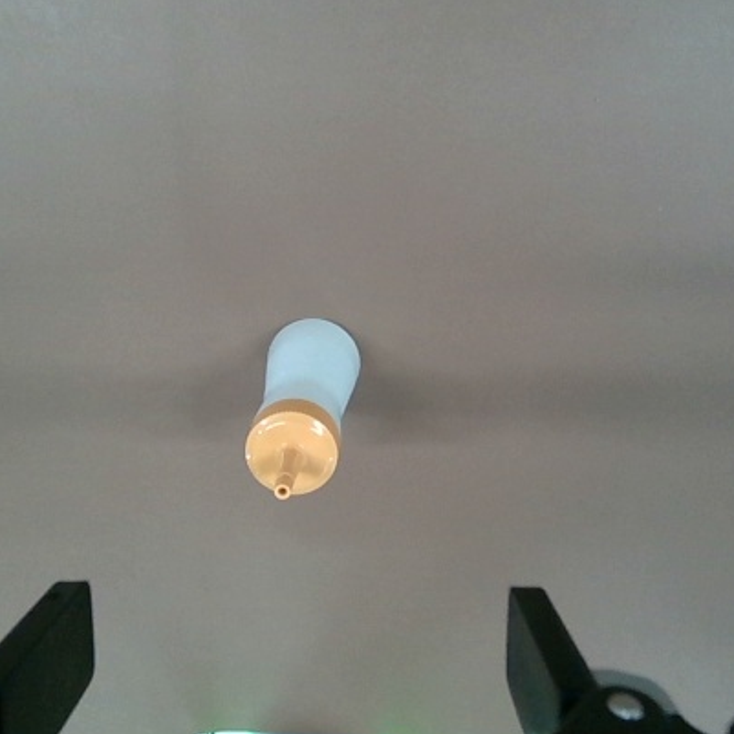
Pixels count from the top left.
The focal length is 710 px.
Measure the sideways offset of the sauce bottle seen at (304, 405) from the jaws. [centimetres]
Left by 1.4 cm.
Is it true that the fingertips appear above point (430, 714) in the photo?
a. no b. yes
b
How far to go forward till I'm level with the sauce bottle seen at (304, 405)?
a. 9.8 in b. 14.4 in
a
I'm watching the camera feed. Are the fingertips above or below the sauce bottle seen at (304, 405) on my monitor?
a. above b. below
b
